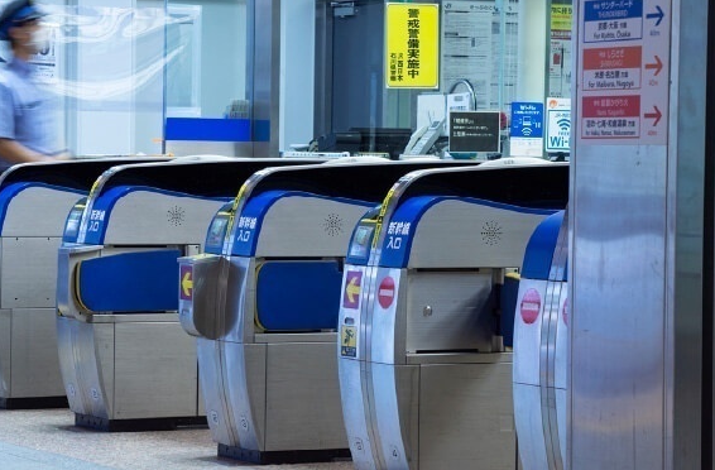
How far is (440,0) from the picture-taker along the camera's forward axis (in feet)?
47.5

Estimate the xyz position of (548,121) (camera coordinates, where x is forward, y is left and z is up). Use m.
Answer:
(14.97, -1.56, 0.92)

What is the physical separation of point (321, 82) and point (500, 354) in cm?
735

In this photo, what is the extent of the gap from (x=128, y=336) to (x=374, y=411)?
7.58 ft

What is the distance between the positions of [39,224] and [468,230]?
369 cm

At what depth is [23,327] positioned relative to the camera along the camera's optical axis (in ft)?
34.7

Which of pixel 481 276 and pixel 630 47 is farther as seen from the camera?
pixel 481 276

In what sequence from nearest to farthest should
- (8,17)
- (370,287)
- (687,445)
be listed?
(687,445), (370,287), (8,17)

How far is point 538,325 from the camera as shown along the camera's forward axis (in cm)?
687

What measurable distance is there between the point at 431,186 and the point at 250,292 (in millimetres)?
1118

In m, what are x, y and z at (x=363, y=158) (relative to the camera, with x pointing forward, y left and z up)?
(9.37, -0.03, 0.39)

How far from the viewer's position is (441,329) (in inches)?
304

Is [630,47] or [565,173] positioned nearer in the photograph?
[630,47]

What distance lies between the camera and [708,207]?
4.62m

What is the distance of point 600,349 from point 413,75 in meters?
10.1

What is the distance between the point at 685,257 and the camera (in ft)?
15.0

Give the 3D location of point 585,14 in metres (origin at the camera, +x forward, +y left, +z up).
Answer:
(4.76, -0.59, 0.57)

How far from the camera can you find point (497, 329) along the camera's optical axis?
7852mm

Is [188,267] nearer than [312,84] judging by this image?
Yes

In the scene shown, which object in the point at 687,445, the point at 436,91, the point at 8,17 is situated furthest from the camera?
the point at 436,91

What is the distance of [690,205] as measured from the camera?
15.0 feet

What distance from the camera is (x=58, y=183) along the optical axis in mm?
11035

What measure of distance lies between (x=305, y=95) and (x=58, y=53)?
118 inches
